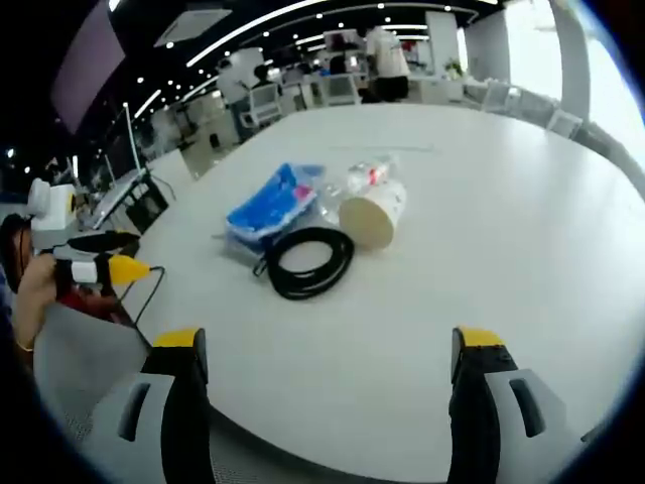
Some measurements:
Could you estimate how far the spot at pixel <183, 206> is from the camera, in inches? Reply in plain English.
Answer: The spot at pixel <183, 206> lies at roughly 19.4in from the camera.
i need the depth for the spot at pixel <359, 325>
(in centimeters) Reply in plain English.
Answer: Along the camera's viewing axis, the spot at pixel <359, 325> is 19.4cm out.
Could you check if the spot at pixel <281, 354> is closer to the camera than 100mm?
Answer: no
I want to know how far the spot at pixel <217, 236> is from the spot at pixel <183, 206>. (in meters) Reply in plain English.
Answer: The distance of the spot at pixel <217, 236> from the spot at pixel <183, 206> is about 0.259m.
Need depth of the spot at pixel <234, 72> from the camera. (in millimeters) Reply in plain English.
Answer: From the viewpoint of this photo, the spot at pixel <234, 72> is 2486mm away.
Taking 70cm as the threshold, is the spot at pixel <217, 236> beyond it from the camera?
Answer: no
